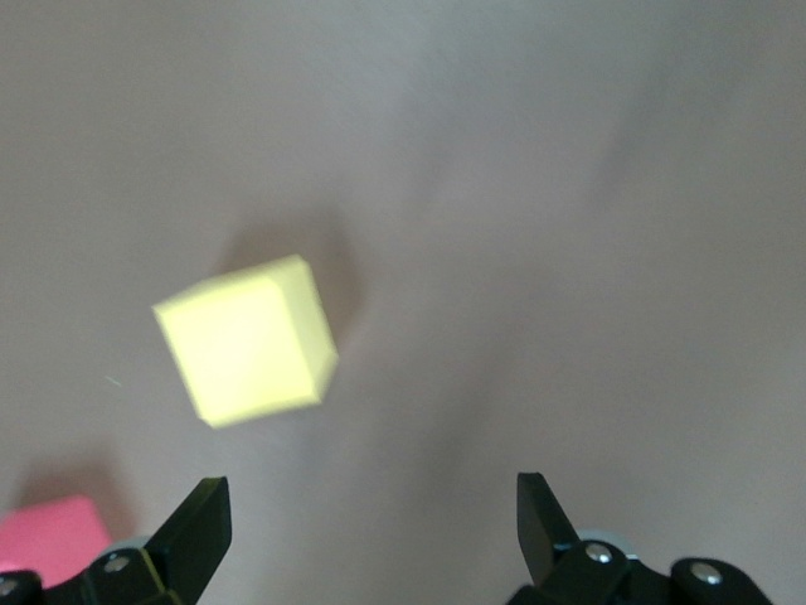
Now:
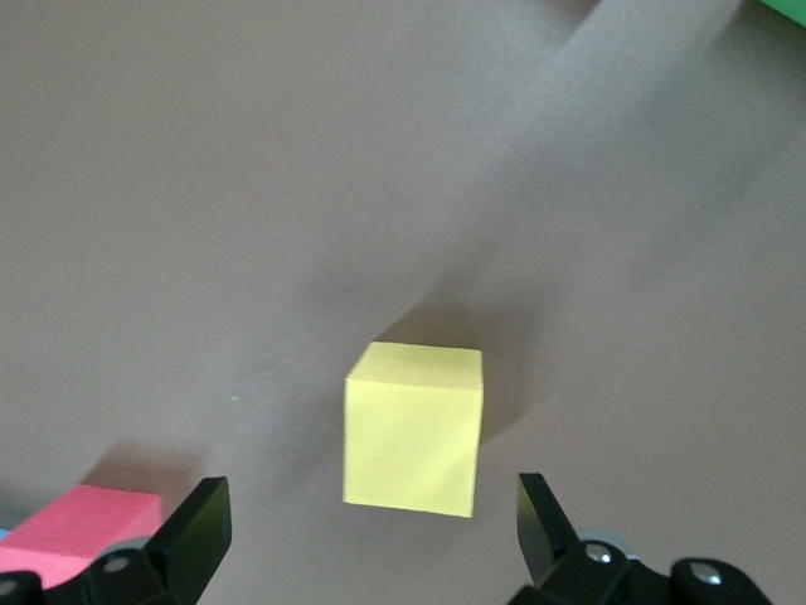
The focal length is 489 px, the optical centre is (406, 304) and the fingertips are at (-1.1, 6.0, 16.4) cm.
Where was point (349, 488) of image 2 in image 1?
[201, 409]
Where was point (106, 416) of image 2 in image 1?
[7, 439]
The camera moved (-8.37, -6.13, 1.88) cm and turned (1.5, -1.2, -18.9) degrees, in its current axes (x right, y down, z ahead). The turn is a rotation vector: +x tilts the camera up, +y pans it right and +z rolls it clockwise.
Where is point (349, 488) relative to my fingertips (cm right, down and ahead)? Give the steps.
In image 1: (201, 409)
Lens distortion: small
Without the rotation = (201, 409) rotated by (-1.5, 1.2, 18.9) degrees = (187, 351)
Shift in x = 187 − 349 = -162 px
Pixels from centre = 187 − 406 = -219 px
Depth = (focal length × move right − pixels from centre × move ahead) ÷ shift = (489 × (-8.37) − (-219) × 1.88) ÷ (-162) = (-4092.93 − (-411.72)) ÷ (-162) = -3681.21 ÷ (-162) = 22.7 cm
Right of the camera = (x − centre x) × depth ÷ focal length = (349 − 406) × 22.7 ÷ 489 = -2.6 cm
Down from the camera = (y − centre y) × depth ÷ focal length = (488 − 304) × 22.7 ÷ 489 = 8.5 cm
From the fingertips = (right, down, depth) − fingertips = (-2.6, 8.5, 22.7) − (-1.1, 6.0, 16.4) = (-1.5, 2.5, 6.3) cm
Between the fingers? no
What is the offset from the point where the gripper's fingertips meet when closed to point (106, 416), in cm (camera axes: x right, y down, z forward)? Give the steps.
In image 1: (7, 439)
Lens distortion: small
Without the rotation = (7, 439) rotated by (-1.5, 1.2, 18.9) degrees = (-2, 317)
Shift in x = -2 − 106 = -108 px
Pixels from centre = -2 − 406 = -408 px
Depth = (focal length × move right − pixels from centre × move ahead) ÷ shift = (489 × (-8.37) − (-408) × 1.88) ÷ (-108) = (-4092.93 − (-767.04)) ÷ (-108) = -3325.89 ÷ (-108) = 30.8 cm
Right of the camera ≈ -19.1 cm
Down from the camera ≈ 7.1 cm
From the fingertips = (right, down, depth) − fingertips = (-19.1, 7.1, 30.8) − (-1.1, 6.0, 16.4) = (-18.0, 1.1, 14.4) cm
Between the fingers? no
